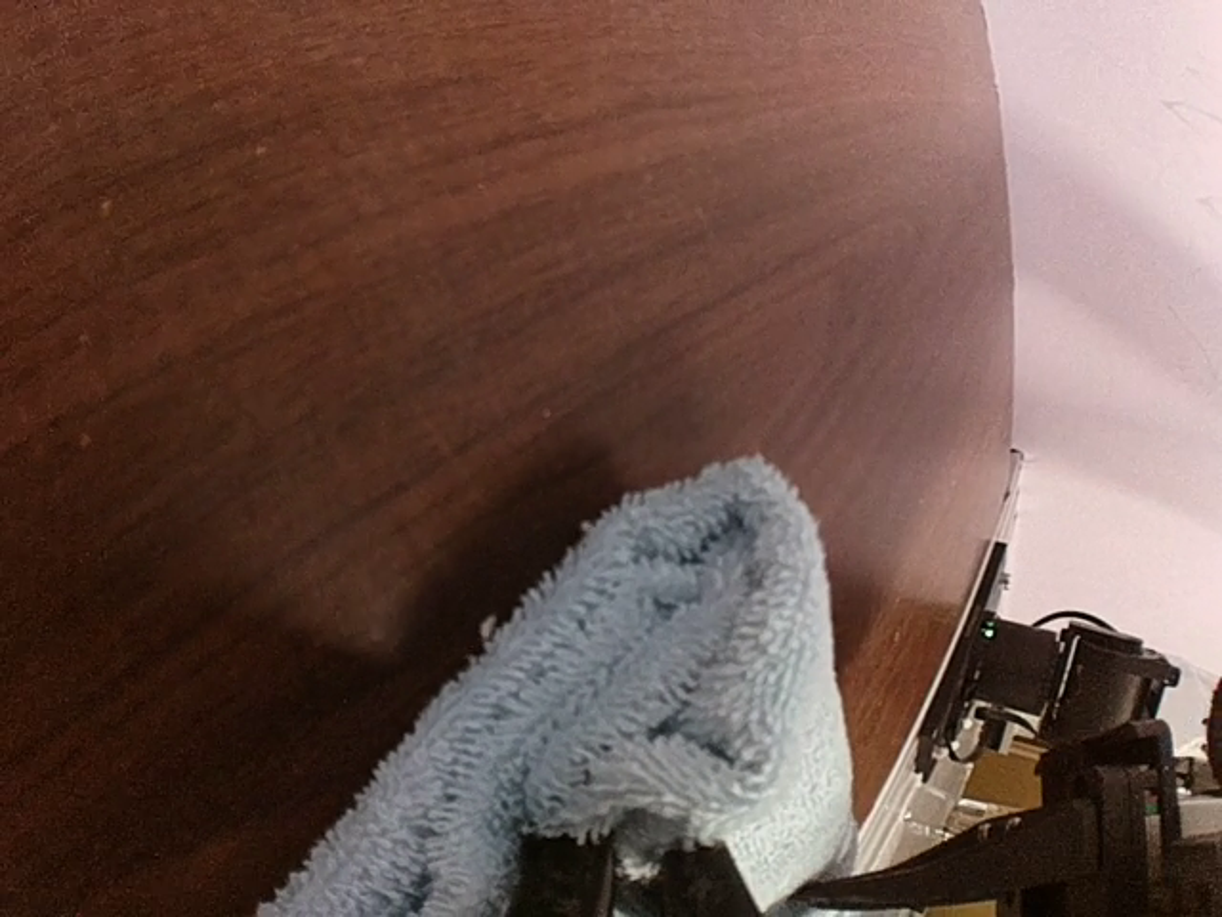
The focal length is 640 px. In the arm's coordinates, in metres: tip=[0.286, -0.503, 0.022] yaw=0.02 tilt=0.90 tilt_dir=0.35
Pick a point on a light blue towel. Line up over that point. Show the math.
Light blue towel: at (655, 698)
Where the gripper would land: (570, 776)
Gap right in the picture ≈ -0.007 m (measured in the arm's xy plane; from this camera angle, the point appears right of the landing spot)
Gap up in the picture ≈ 0.028 m
Picture right, in the arm's axes = (cos(yaw), sin(yaw)) = (cos(0.02), sin(0.02)) = (1.000, 0.020)
Picture up, in the arm's axes = (-sin(yaw), cos(yaw)) = (-0.020, 1.000)
Move = gap right × picture right + gap up × picture up = -0.007 × (1.000, 0.020) + 0.028 × (-0.020, 1.000) = (-0.008, 0.028) m
Target = tip + move = (0.286, -0.503) + (-0.008, 0.028) = (0.278, -0.475) m
Distance to move = √((-0.008)² + 0.028²) = 0.029 m
Already lined up (within 0.02 m)? 0.029 ≥ 0.02, so no
